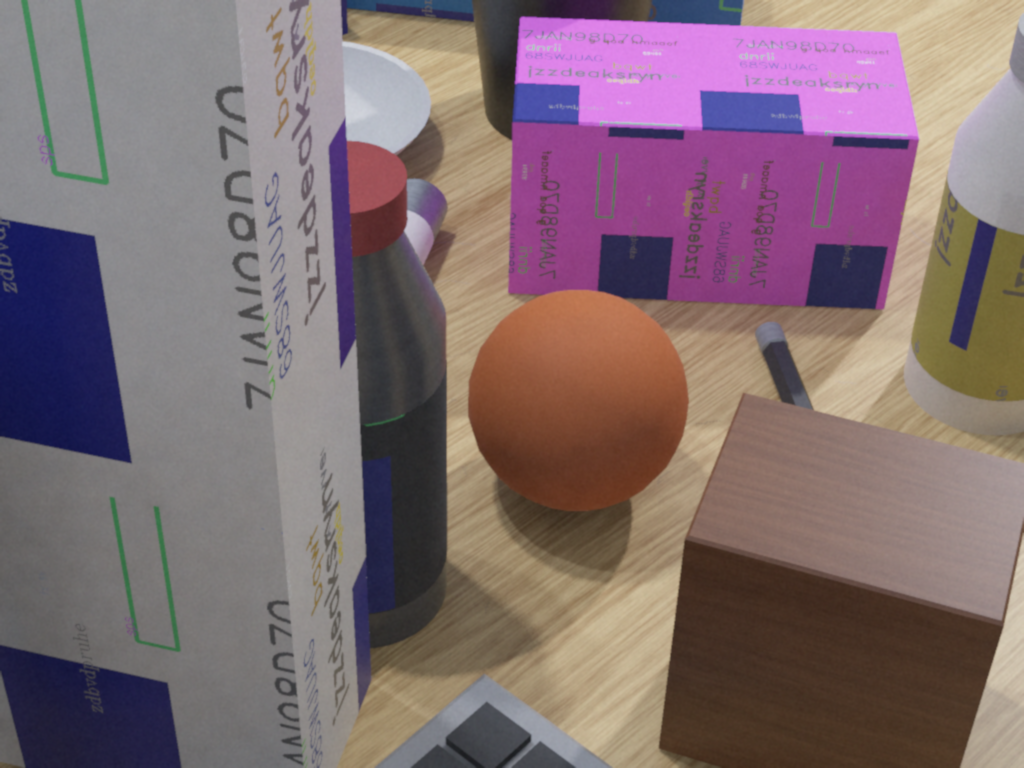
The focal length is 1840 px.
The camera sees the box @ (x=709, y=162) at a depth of 60.4 cm.
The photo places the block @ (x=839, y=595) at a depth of 43.9 cm.
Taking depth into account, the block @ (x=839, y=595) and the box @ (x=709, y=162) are 20.6 cm apart.
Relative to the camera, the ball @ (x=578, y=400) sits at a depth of 52.2 cm.
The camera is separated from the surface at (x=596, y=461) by 52.8 cm.
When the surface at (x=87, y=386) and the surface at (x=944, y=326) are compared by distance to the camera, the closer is the surface at (x=87, y=386).
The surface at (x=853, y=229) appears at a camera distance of 61.9 cm.
